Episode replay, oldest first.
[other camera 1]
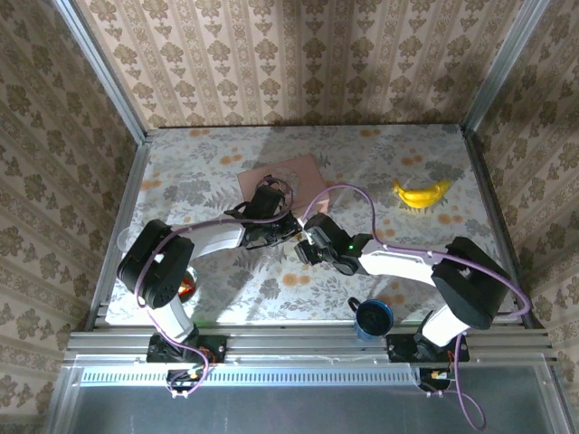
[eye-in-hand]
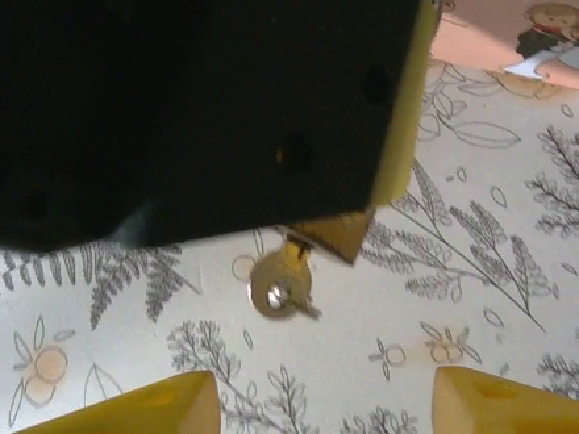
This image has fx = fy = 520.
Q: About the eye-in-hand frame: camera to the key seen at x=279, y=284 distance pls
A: Approx. 0.103 metres.
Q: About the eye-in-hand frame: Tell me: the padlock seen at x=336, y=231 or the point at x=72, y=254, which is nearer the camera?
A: The padlock seen at x=336, y=231.
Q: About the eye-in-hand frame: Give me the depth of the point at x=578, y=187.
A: Approx. 0.152 metres.
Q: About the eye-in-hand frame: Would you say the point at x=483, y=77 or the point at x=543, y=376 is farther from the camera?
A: The point at x=483, y=77.
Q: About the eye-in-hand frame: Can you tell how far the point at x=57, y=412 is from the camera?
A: Approx. 0.160 metres.
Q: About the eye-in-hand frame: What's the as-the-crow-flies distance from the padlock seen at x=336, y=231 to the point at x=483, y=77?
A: Approx. 0.096 metres.
